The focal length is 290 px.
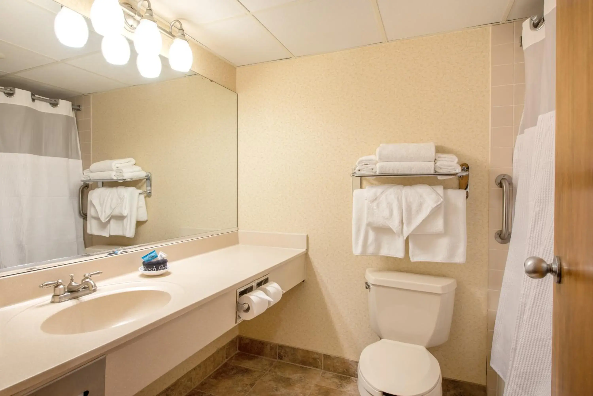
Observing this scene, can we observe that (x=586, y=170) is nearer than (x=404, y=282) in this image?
Yes

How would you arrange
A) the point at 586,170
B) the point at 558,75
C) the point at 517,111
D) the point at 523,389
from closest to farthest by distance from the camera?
1. the point at 586,170
2. the point at 558,75
3. the point at 523,389
4. the point at 517,111

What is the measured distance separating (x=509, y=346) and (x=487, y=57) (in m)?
1.44

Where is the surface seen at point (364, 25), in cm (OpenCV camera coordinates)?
(36, -92, 156)

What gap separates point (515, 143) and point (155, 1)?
74.5 inches

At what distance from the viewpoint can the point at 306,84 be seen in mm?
1932

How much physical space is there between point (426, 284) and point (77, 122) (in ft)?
5.79

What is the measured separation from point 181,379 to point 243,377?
0.38 metres

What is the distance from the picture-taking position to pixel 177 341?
0.99 metres

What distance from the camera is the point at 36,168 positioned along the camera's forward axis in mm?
1089

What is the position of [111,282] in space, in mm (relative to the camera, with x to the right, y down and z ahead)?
(-778, 354, 1237)

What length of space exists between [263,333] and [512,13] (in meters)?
2.37

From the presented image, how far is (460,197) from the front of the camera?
4.92 feet

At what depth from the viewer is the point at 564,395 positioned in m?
0.59

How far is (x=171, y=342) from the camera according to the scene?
96 centimetres

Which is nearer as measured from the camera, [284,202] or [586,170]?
[586,170]

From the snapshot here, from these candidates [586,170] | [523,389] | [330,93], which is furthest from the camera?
[330,93]

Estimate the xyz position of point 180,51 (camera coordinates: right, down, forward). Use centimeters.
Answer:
(-62, -78, 157)

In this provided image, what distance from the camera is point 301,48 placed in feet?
5.99

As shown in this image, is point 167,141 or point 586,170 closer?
point 586,170

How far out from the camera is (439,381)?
1.21 metres

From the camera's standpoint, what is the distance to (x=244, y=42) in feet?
5.83

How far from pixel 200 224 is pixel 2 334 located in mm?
1111
